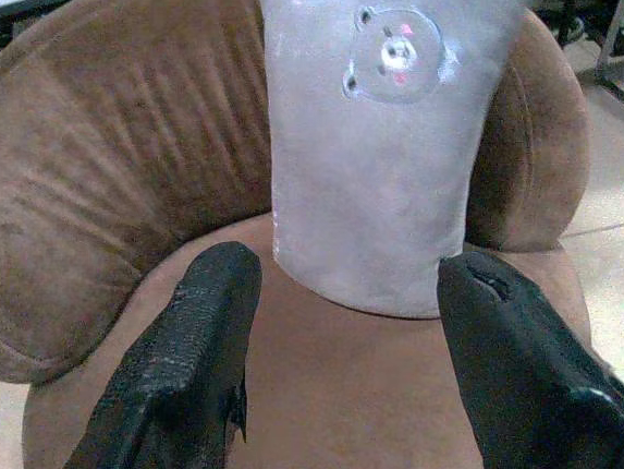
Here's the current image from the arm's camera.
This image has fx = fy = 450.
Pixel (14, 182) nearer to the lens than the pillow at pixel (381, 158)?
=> No
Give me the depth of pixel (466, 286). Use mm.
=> Approximately 85 millimeters.
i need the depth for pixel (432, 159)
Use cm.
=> The camera is 38.8 centimeters from pixel (432, 159).
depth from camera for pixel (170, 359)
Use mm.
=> 62 millimeters from the camera.
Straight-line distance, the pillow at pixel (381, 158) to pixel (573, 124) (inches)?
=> That's roughly 10.4 inches.
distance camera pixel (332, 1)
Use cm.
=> Roughly 32.1 centimeters.
